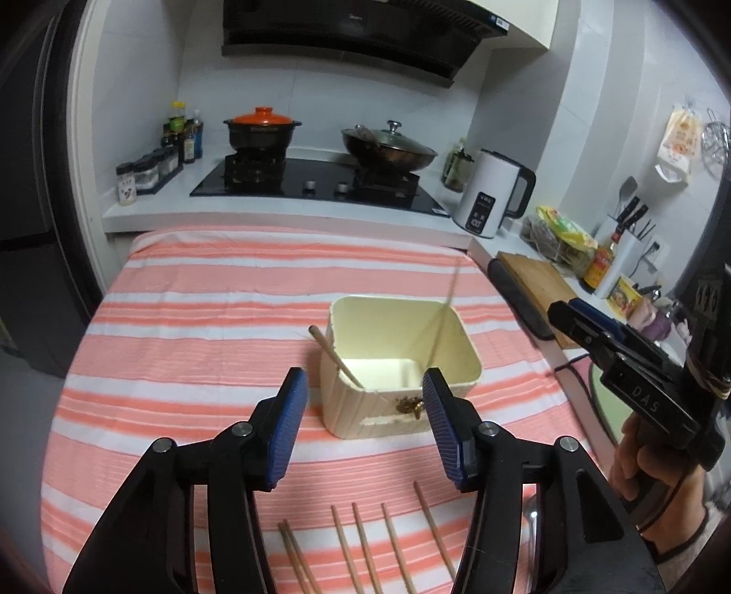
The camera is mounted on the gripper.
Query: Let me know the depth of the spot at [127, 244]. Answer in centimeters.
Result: around 54.9 cm
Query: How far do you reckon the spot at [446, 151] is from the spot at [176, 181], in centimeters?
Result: around 109.9 cm
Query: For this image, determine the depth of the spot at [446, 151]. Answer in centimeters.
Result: around 111.3 cm
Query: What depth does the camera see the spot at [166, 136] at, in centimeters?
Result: around 68.2 cm
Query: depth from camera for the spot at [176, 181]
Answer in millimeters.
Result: around 673 mm
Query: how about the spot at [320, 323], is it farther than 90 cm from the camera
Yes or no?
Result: no
